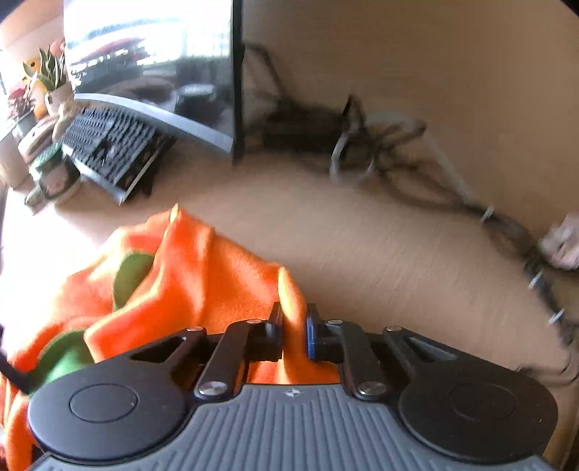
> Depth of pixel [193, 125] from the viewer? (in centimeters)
19.7 cm
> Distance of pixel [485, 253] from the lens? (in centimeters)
22.9 cm
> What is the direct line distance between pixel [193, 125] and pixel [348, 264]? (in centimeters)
17.5 cm
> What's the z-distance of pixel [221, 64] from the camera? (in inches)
5.8 in
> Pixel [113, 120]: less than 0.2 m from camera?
no
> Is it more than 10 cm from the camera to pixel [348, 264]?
yes
